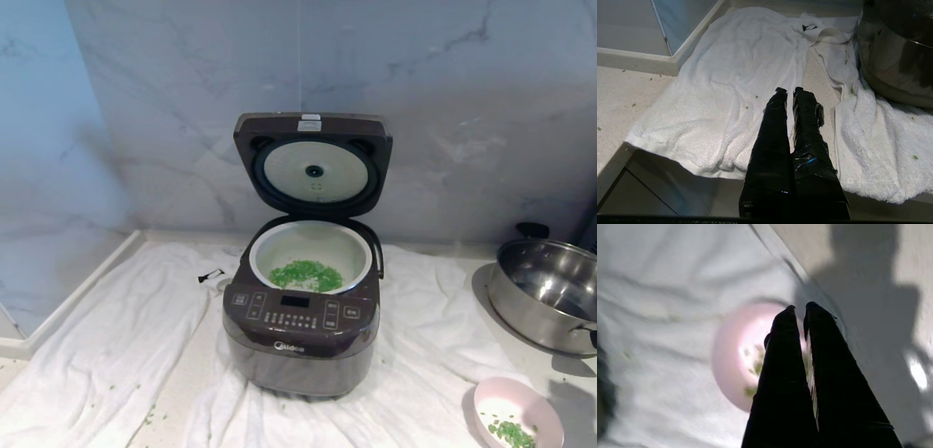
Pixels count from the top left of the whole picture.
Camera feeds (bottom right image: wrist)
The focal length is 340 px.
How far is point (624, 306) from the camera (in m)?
0.449
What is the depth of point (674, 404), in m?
0.435
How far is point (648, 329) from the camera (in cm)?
44.0
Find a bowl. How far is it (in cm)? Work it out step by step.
Pixel: (732, 351)
Opposite edges: (725, 395), (758, 302)
Size in pixels = sqrt((758 - 725)**2 + (395 - 302)**2) = 99 px
Physical size ~ 12.1 cm
Distance = focal length * physical size / size in pixels = 340 * 12.1 / 99 = 41.6 cm
